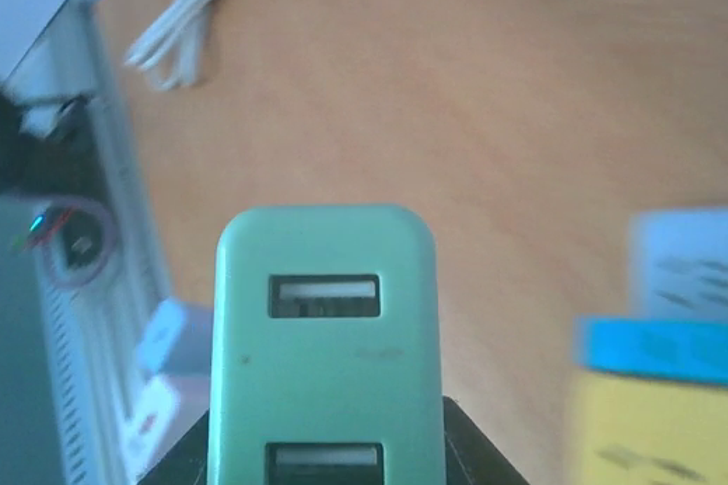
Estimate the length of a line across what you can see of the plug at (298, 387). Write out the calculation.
Physical size ≈ 2.7 cm
Edges: (210, 387), (441, 387)
Size in pixels = 441 - 210 = 231 px
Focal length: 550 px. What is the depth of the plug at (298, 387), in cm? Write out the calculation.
Distance = focal length * physical size / size in pixels = 550 * 2.7 / 231 = 6.4 cm
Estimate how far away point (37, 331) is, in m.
0.541
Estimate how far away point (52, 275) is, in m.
0.542
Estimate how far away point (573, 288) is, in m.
0.263
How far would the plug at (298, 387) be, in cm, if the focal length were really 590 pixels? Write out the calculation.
Distance = focal length * physical size / size in pixels = 590 * 2.7 / 231 = 6.9 cm
